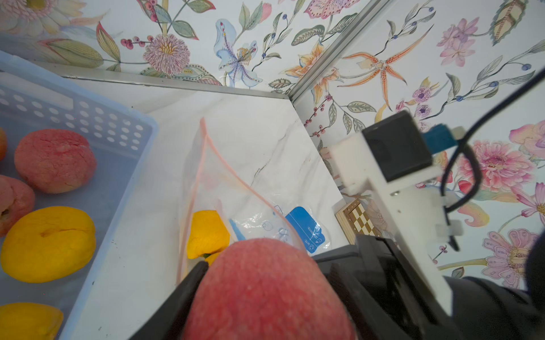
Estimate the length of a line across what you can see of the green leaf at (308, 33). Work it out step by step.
Actual span ≈ 9.8 cm
Edges: (293, 39), (324, 28)
Span in the image = sqrt((324 - 293)^2 + (39 - 28)^2) = 33 px
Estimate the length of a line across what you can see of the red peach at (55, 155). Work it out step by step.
Actual span ≈ 6.6 cm
Edges: (55, 129), (55, 193)
Span in the image = 193 - 129 = 64 px
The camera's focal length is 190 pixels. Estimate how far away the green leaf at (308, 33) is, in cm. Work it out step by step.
Distance from the camera = focal length * actual span / span in the image = 190 * 9.8 / 33 = 56.4 cm
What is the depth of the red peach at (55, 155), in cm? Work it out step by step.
Distance from the camera = focal length * actual span / span in the image = 190 * 6.6 / 64 = 19.6 cm
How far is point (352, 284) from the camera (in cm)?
7.2
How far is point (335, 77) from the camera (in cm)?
65.9
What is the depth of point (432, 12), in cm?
47.5
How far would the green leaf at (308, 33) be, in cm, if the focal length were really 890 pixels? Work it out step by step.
Distance from the camera = focal length * actual span / span in the image = 890 * 9.8 / 33 = 264.3 cm
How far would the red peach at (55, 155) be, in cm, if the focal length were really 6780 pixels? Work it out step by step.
Distance from the camera = focal length * actual span / span in the image = 6780 * 6.6 / 64 = 699.2 cm
